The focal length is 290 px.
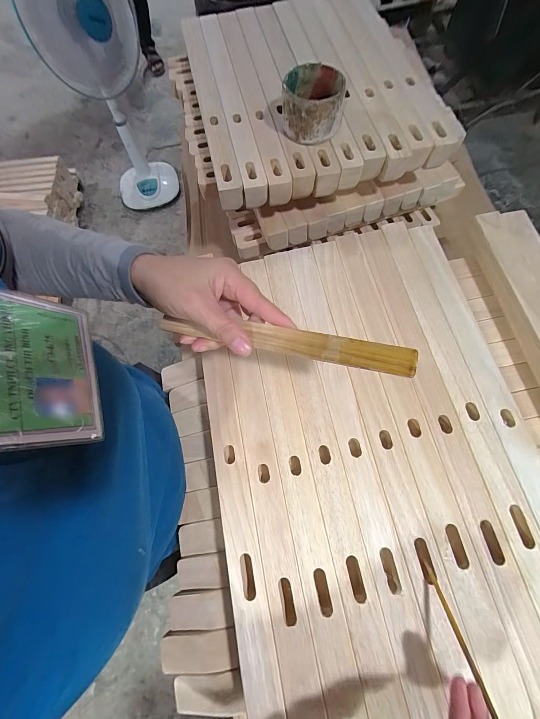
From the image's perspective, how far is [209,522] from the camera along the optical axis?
0.339 meters

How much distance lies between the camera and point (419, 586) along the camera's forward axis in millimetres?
275

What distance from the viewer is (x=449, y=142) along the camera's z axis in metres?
0.396

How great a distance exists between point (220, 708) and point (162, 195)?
220.2cm

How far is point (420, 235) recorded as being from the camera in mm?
396

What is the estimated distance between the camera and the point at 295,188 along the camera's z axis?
40.2 cm

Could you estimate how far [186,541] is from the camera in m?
0.345

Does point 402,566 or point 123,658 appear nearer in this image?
point 402,566

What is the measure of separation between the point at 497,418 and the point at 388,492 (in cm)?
14.7

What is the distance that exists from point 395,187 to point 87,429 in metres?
0.551

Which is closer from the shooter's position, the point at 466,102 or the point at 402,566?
the point at 402,566

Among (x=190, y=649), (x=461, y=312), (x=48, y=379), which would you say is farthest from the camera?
(x=461, y=312)

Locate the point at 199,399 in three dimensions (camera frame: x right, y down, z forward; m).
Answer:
(-0.094, 0.053, 0.388)

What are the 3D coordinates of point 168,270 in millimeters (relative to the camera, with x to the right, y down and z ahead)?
(-80, -70, 230)

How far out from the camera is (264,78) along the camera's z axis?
713mm

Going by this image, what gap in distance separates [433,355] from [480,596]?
238 mm

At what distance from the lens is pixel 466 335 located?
35.1 centimetres

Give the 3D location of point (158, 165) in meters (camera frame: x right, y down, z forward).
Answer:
(-0.735, -1.278, 1.920)

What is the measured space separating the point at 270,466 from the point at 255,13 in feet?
2.579

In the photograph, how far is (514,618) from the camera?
0.869ft

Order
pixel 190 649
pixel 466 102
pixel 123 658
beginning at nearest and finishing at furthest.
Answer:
pixel 190 649 → pixel 123 658 → pixel 466 102

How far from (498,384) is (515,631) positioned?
229 mm

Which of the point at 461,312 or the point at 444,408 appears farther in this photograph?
the point at 461,312
